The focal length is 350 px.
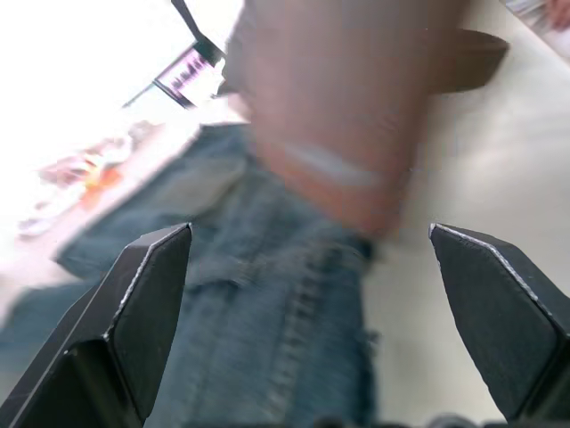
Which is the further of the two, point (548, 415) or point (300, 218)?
point (300, 218)

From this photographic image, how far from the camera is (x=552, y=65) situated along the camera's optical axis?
10.95 inches

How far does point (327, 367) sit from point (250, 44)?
166 millimetres

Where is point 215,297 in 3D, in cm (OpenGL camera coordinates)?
(-4.4, -5.2, -22.1)

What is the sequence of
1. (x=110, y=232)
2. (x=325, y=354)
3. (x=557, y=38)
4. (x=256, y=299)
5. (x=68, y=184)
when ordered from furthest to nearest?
(x=68, y=184), (x=110, y=232), (x=557, y=38), (x=256, y=299), (x=325, y=354)

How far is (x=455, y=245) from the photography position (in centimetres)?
8.9

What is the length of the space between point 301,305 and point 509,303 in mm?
120

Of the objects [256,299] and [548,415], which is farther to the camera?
[256,299]

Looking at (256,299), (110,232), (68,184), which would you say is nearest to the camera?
(256,299)

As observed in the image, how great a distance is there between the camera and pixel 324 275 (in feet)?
0.612

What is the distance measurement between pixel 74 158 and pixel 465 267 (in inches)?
27.19

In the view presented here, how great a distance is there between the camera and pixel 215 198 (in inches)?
13.53

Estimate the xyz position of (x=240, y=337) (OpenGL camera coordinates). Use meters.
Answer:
(-0.023, -0.064, -0.184)

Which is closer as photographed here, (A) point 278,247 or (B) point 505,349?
(B) point 505,349

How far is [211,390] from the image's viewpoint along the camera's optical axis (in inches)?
6.74

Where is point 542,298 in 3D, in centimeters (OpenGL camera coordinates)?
(4.5, -1.5, -6.1)

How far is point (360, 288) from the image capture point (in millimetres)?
174

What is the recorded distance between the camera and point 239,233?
0.265m

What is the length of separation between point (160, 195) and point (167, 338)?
1.193 ft

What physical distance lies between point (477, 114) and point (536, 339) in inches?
10.13

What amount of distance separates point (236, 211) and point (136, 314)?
229 mm

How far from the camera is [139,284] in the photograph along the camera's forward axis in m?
0.067

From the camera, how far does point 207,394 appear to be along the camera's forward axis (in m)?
0.172
